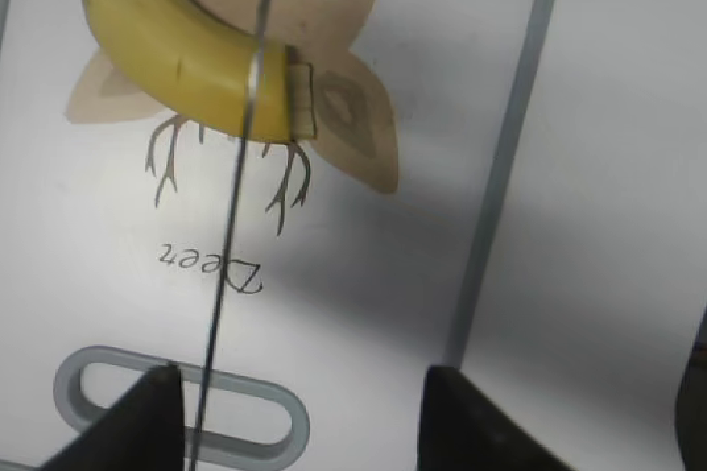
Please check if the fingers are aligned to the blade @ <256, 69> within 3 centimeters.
No

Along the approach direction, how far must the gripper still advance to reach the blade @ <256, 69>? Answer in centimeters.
About 13.5 centimeters

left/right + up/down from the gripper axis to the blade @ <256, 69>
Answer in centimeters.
1.4 centimeters left / 5.0 centimeters up

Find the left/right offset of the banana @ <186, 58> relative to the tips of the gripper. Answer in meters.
0.039 meters left

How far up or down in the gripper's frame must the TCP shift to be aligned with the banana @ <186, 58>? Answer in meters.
0.054 meters up

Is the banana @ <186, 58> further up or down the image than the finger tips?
Up

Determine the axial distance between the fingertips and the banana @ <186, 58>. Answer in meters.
About 0.136 meters

